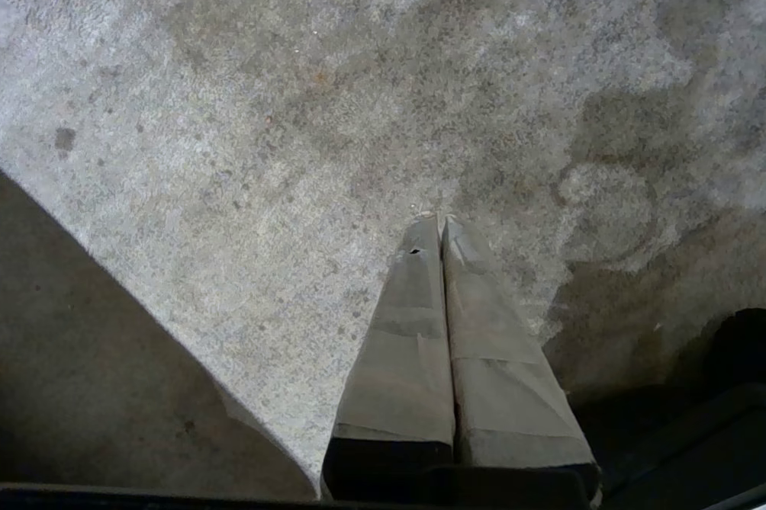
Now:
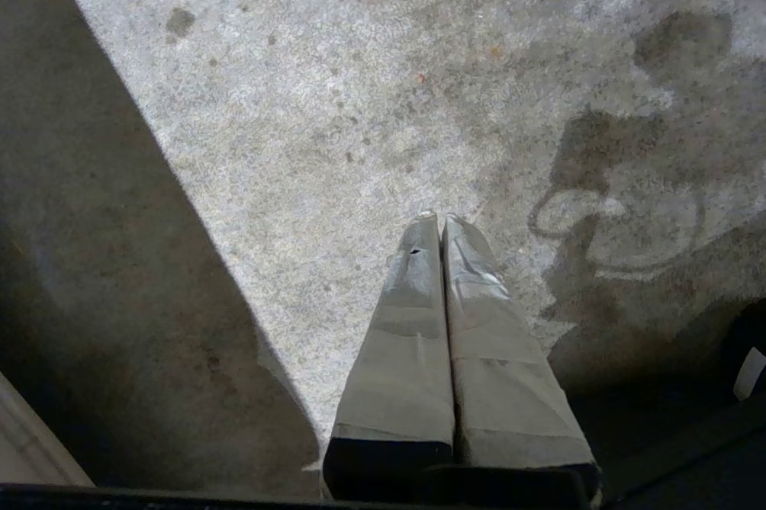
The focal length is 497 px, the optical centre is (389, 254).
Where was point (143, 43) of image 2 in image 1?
[42, 165]
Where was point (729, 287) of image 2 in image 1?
[626, 213]
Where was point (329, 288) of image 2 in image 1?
[263, 327]
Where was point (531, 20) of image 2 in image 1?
[340, 39]
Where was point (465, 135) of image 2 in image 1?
[325, 153]
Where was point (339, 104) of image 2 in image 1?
[212, 162]
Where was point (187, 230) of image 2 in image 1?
[127, 312]
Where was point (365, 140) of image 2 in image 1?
[244, 186]
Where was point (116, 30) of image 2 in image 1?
[18, 161]
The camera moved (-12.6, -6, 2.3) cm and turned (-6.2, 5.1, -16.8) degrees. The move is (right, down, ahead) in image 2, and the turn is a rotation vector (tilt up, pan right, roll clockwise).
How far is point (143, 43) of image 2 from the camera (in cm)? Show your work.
In image 1: (42, 165)
Lens distortion: small
Corrected for the turn = (42, 165) rotated by (6.2, -5.1, 16.8) degrees = (11, -15)
Parallax in x = 11 - 143 = -132 px
Pixels from centre = 11 - 389 = -378 px
Depth = (focal length * move right - pixels from centre * move ahead) / parallax = (497 * (-12.6) - (-378) * 2.3) / (-132) = (-6262.2 - (-869.4)) / (-132) = -5392.8 / (-132) = 40.9 cm
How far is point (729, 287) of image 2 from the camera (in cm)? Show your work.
In image 1: (626, 213)
Lens distortion: small
Corrected for the turn = (626, 213) rotated by (6.2, -5.1, 16.8) degrees = (585, 224)
Parallax in x = 585 - 729 = -144 px
Pixels from centre = 585 - 389 = 196 px
Depth = (focal length * move right - pixels from centre * move ahead) / parallax = (497 * (-12.6) - 196 * 2.3) / (-144) = (-6262.2 - 450.8) / (-144) = -6713 / (-144) = 46.6 cm
